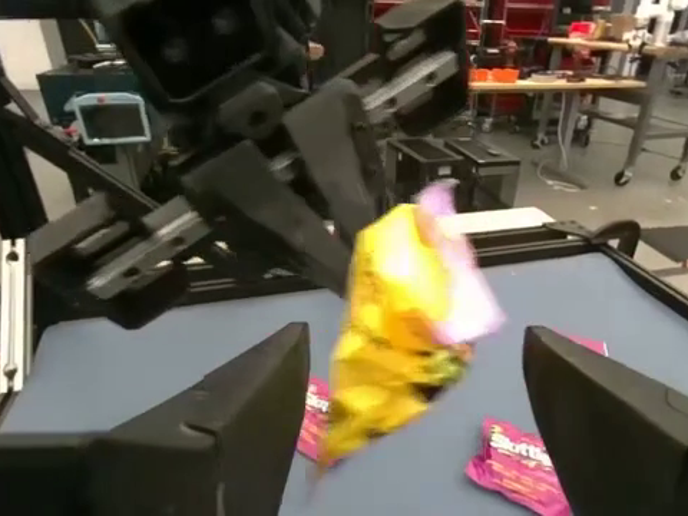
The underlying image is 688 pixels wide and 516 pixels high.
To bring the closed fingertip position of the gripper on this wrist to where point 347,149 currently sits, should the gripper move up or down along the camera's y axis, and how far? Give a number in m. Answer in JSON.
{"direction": "up", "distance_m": 0.056}

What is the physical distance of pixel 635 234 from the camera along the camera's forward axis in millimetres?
683

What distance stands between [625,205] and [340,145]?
3.452 m

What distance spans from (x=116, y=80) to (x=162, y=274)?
2.477m

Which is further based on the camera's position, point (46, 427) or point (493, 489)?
point (46, 427)

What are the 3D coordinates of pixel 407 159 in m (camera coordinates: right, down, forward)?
(0.336, -0.512, 2.400)

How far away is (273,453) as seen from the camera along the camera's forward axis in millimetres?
79

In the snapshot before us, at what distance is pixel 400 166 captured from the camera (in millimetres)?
2472

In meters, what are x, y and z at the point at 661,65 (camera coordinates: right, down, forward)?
(2.204, -1.341, 3.032)

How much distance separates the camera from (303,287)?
595mm

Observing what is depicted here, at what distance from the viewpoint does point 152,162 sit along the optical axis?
2657mm

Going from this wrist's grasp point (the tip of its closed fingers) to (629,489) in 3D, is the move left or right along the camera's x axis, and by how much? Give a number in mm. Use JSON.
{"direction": "right", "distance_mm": 24}

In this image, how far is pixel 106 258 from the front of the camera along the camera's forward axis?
17.5 cm

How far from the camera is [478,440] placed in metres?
0.386

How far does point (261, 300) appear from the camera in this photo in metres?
0.578

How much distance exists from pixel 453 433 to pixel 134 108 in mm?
2376

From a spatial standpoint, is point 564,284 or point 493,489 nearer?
point 493,489

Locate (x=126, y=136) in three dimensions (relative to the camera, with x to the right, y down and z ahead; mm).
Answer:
(-1070, -600, 2367)

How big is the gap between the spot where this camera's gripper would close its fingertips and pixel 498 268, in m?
0.562

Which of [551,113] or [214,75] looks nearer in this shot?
[214,75]

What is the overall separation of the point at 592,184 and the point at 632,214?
1.796 ft

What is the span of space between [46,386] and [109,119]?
2179mm

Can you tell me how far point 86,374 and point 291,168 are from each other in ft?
1.315

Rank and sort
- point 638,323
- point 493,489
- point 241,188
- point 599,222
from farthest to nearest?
1. point 599,222
2. point 638,323
3. point 493,489
4. point 241,188

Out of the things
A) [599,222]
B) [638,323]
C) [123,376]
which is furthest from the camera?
[599,222]

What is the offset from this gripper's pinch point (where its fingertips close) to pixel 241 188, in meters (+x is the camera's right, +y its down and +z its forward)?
(-0.053, -0.042, 0.050)

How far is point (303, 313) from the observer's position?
0.553 m
